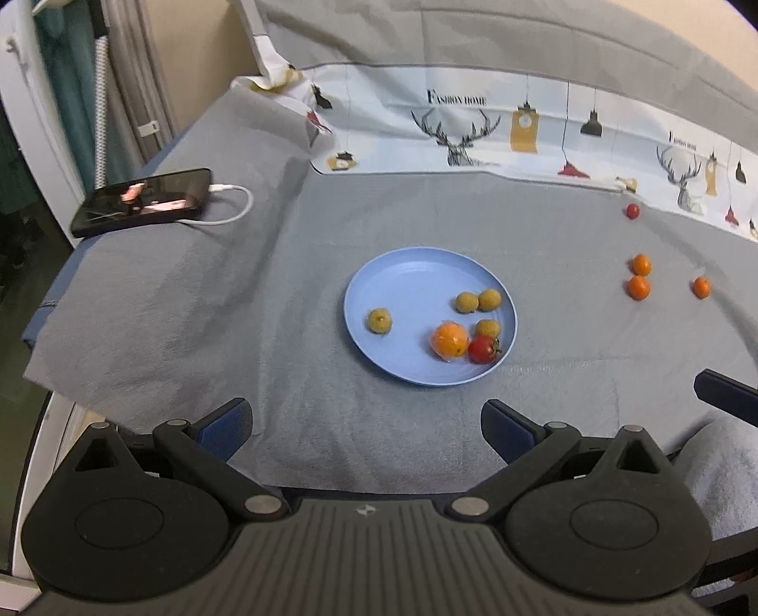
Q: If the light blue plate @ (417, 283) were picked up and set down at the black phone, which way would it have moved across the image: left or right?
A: left
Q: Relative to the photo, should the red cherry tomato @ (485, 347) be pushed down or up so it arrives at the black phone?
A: up
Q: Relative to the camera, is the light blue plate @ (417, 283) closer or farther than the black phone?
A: farther
